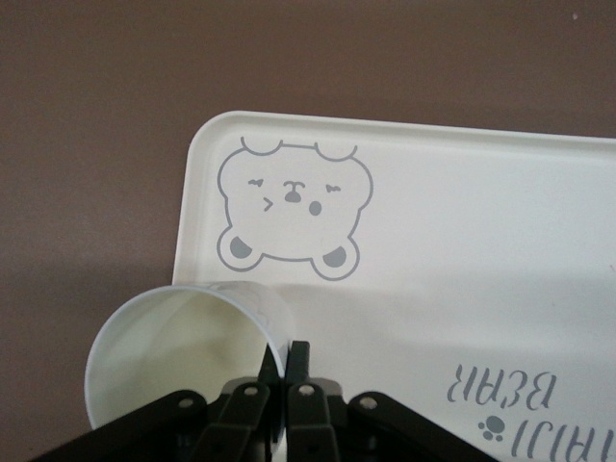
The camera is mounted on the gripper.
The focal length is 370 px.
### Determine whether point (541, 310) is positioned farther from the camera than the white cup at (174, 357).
yes

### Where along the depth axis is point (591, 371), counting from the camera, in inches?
The camera is 9.1 in from point (591, 371).

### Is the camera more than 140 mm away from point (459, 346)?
yes

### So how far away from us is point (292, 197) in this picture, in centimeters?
24.8 cm.

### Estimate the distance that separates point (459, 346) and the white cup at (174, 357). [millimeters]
About 170 mm, straight-line.

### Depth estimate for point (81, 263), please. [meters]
0.256 m, roughly.

